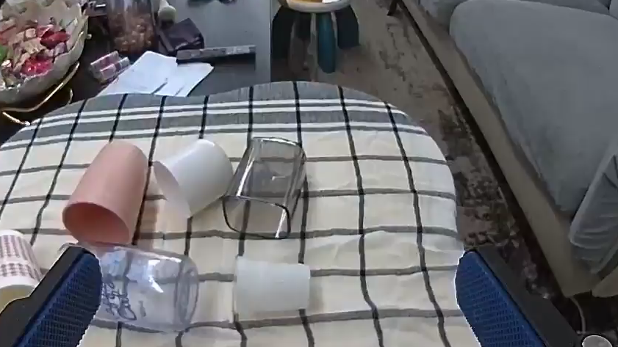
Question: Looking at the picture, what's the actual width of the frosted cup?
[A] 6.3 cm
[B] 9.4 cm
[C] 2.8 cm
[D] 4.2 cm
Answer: A

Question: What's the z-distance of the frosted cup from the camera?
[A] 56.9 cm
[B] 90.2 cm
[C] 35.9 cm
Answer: C

